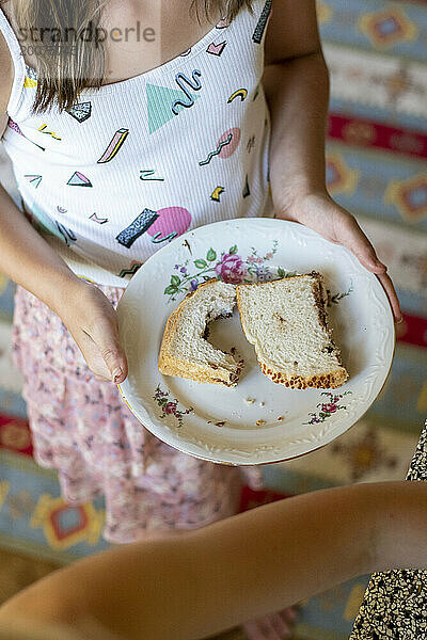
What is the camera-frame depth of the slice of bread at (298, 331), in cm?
89.3
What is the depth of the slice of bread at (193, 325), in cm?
86.1
